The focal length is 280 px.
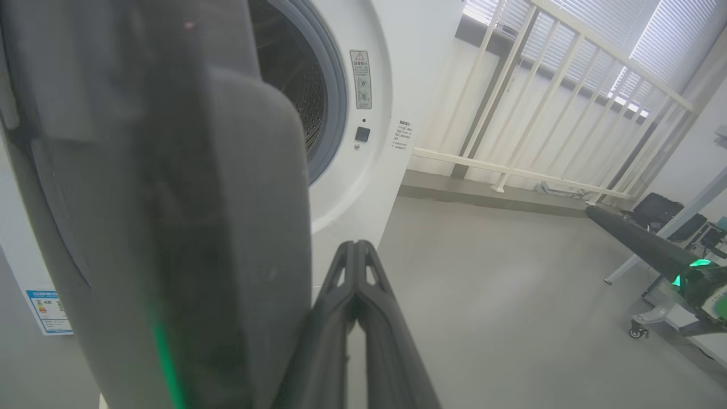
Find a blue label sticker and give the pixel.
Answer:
[47, 303]

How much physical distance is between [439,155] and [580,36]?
0.905 metres

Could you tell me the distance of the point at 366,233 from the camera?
56.1 centimetres

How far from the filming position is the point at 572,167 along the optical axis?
1.924 metres

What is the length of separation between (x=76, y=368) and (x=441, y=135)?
1669 millimetres

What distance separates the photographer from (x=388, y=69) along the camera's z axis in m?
0.413

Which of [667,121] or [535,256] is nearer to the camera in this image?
[535,256]

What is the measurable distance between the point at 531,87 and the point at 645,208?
4.519ft

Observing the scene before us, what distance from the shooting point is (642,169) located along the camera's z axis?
2.118 meters

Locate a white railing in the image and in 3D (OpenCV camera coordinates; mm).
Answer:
(510, 171), at (942, -310, 1777)

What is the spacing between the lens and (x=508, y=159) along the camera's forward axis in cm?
176.0

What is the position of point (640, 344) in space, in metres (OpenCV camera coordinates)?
(0.990, 0.445, 0.951)

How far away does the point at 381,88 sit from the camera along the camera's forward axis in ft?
1.425

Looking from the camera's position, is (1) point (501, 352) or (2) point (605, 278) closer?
(1) point (501, 352)

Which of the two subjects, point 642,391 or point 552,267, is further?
point 552,267

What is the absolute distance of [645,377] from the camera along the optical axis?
0.809 metres

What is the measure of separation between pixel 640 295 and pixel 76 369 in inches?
78.83

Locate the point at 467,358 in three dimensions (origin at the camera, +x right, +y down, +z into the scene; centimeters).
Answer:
(26.3, 35.3, 70.8)

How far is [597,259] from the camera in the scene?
1492 mm
